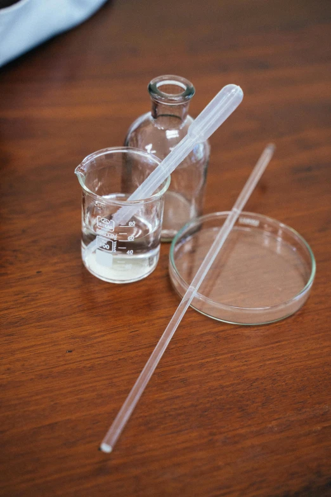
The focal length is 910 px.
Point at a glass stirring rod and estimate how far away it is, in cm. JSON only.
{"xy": [184, 303], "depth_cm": 53.9}
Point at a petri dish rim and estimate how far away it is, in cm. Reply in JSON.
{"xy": [236, 307], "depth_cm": 53.8}
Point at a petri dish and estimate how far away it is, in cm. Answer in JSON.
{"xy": [244, 269], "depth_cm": 58.8}
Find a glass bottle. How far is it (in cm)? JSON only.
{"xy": [165, 140], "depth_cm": 57.7}
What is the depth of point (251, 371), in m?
0.517
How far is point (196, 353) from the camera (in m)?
0.524
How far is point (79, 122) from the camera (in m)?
0.694
